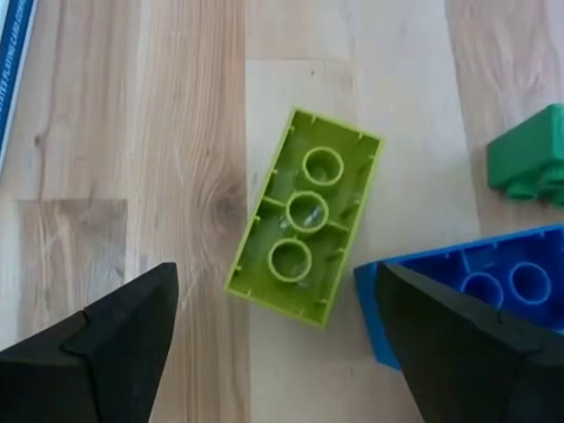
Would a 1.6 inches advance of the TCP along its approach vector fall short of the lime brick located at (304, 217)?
Nope.

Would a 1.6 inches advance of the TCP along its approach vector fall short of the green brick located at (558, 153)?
Nope.

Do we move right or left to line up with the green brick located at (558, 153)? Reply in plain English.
To grasp the green brick located at (558, 153), the jaws have to slide right.

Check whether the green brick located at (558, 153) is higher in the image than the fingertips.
Yep.

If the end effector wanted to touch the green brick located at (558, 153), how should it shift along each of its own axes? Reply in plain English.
The TCP reaches the green brick located at (558, 153) after a tool-frame translation of 3.4 inches to the right, 1.3 inches up and 0.7 inches forward.

